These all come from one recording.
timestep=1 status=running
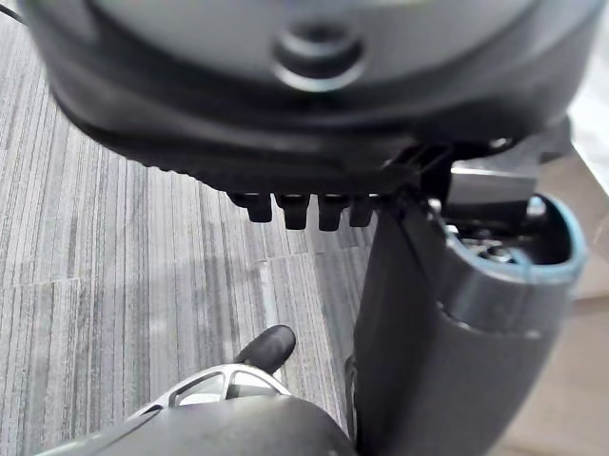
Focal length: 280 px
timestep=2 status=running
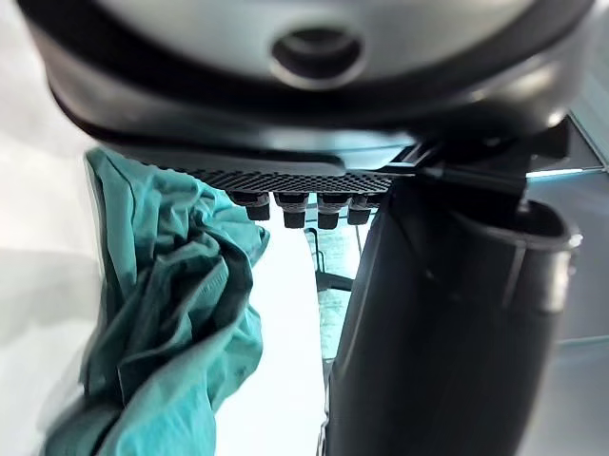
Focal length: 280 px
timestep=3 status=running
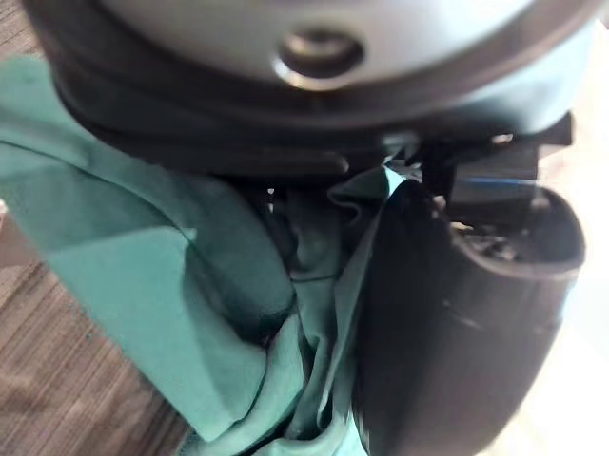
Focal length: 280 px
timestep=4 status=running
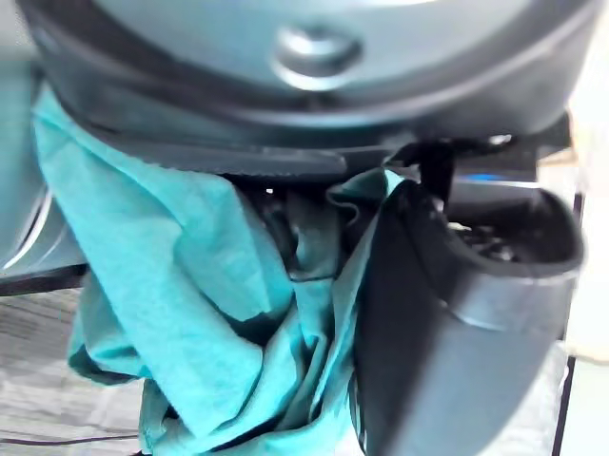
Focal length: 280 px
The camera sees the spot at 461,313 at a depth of 44 mm.
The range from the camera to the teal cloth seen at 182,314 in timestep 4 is 70 mm.
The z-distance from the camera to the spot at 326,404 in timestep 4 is 85 mm.
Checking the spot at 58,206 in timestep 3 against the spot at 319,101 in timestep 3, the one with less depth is the spot at 319,101 in timestep 3.
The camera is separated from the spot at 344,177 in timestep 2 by 71 mm.
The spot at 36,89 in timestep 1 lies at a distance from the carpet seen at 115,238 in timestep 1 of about 451 mm.
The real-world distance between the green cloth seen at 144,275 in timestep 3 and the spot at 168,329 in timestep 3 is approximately 15 mm.
